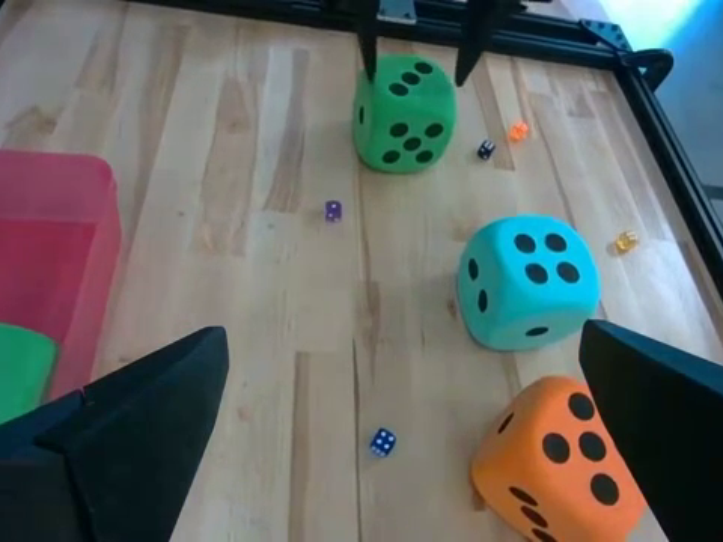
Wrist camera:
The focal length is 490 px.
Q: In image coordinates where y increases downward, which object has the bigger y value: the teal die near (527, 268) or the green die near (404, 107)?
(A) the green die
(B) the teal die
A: (B)
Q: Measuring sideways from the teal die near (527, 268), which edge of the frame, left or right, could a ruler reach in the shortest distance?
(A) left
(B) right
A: (B)
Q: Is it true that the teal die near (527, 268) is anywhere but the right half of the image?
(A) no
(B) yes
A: (A)
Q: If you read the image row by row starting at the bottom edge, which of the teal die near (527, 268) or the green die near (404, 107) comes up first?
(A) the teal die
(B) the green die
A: (A)
